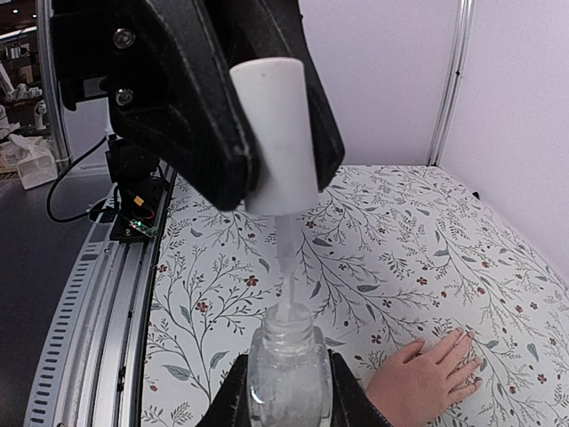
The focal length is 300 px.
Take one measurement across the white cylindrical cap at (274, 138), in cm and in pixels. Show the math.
Real span ≈ 3.0 cm
Edges: (266, 59), (283, 215)
Span in the image = √((283 - 266)² + (215 - 59)²) = 157 px
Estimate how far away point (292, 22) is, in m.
0.067
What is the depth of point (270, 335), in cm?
7.1
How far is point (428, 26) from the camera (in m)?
0.622
